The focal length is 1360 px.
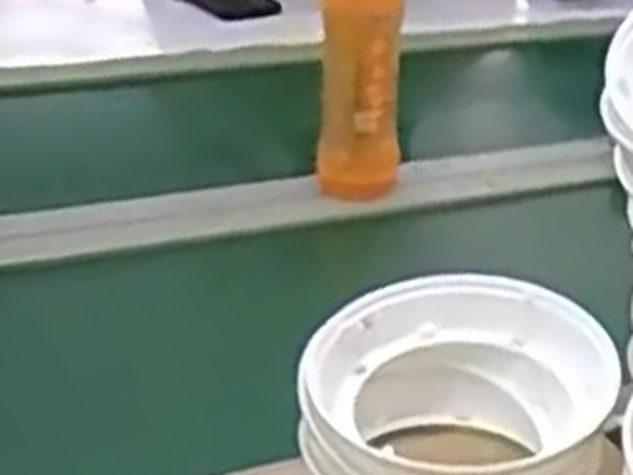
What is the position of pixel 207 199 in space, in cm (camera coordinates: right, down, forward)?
(-8.5, -3.0, 107.6)

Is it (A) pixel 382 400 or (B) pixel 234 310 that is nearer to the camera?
(A) pixel 382 400

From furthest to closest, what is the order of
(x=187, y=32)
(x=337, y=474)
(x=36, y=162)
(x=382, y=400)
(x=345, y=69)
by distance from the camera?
(x=187, y=32)
(x=36, y=162)
(x=345, y=69)
(x=382, y=400)
(x=337, y=474)

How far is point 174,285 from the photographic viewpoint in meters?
1.03

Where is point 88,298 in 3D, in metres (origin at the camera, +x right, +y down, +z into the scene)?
(-0.167, 0.045, 1.014)

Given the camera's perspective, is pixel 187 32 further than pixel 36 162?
Yes

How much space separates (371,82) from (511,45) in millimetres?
578

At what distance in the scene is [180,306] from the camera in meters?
1.03

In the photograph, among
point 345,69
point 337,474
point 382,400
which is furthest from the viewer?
point 345,69

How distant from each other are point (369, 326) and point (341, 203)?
35.0 cm

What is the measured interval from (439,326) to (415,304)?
18 mm

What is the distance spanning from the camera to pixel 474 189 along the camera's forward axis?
1112 millimetres

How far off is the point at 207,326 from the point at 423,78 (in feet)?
1.91

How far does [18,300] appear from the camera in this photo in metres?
1.00

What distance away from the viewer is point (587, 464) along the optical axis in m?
0.66

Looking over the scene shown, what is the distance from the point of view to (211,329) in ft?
3.44

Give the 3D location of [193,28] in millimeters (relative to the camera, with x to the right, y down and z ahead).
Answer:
(-134, -231, 1514)

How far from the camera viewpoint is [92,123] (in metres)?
1.35

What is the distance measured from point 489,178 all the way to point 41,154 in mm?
445

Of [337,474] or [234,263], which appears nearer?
[337,474]

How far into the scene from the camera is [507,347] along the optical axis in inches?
29.03

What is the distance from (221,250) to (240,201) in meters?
0.07

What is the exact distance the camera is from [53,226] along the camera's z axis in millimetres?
1044
